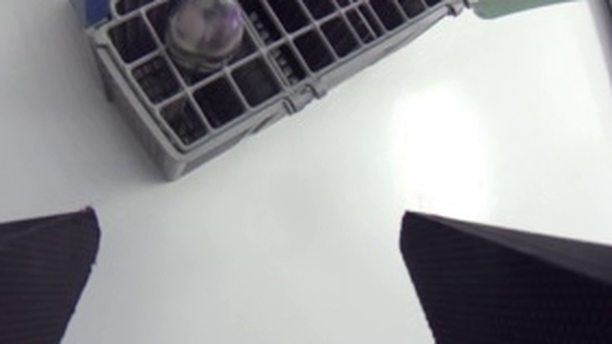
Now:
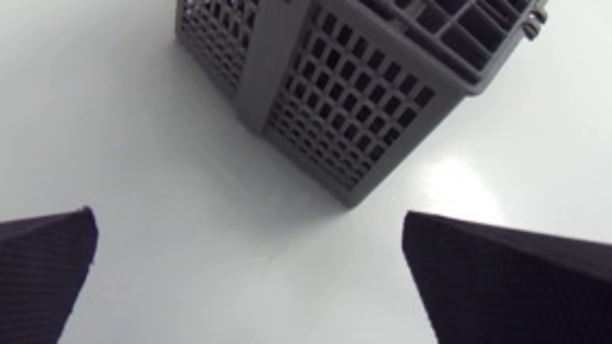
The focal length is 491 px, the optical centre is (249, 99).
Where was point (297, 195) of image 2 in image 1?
[127, 159]
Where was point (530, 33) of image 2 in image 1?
[289, 109]
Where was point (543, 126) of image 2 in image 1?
[410, 149]
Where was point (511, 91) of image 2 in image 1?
[388, 105]
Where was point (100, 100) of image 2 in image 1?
out of view
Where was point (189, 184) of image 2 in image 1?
[45, 132]
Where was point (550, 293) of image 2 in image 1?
on the gripper
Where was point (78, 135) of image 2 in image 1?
out of view
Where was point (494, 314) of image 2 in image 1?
on the gripper
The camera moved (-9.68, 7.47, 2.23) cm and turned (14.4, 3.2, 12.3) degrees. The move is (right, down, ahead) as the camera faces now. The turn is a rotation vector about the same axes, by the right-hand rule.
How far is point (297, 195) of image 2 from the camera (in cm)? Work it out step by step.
Same point in image 1: (127, 159)
Lens distortion: small
Without the rotation = (127, 159) rotated by (-14.4, -3.2, -12.3) degrees = (118, 323)
Shift in x = 118 - 297 = -179 px
Pixels from centre = 118 - 249 = -131 px
Depth = (focal length * move right - pixels from centre * move ahead) / shift = (491 * (-9.68) - (-131) * 2.23) / (-179) = (-4752.88 - (-292.13)) / (-179) = -4460.75 / (-179) = 24.9 cm
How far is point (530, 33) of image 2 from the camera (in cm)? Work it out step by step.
Same point in image 1: (289, 109)
Lens distortion: too large to triangulate
Depth by eye ≈ 16.5 cm
